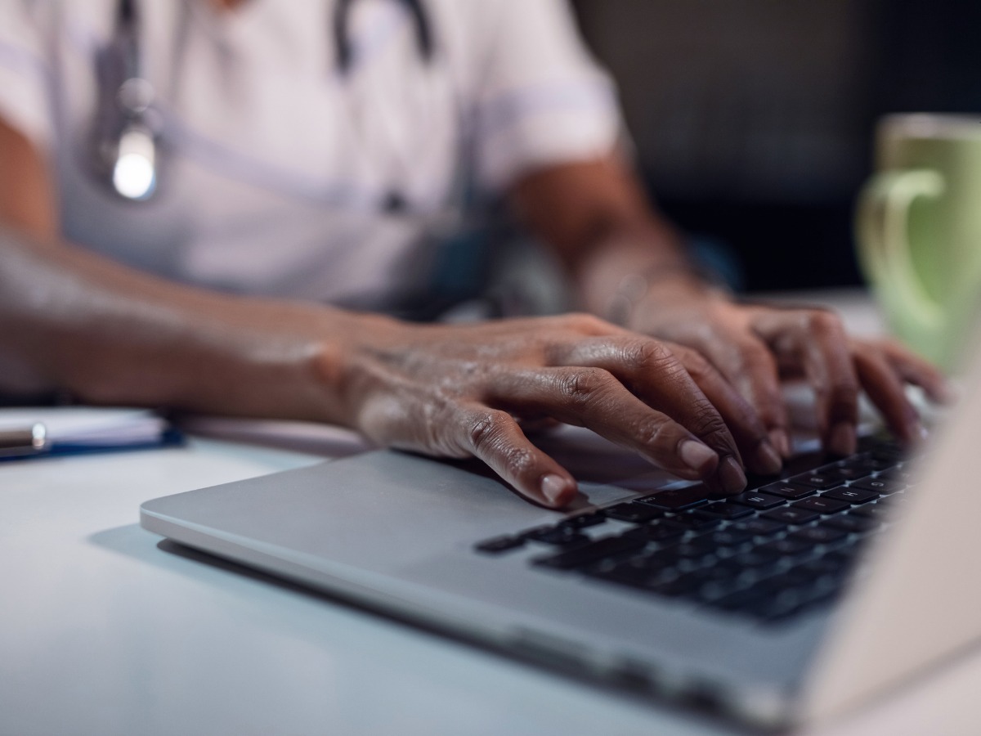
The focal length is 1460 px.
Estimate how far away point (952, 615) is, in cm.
51.2
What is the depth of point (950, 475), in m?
0.484
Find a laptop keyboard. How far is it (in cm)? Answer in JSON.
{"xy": [734, 538], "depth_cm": 57.9}
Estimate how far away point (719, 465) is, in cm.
65.4
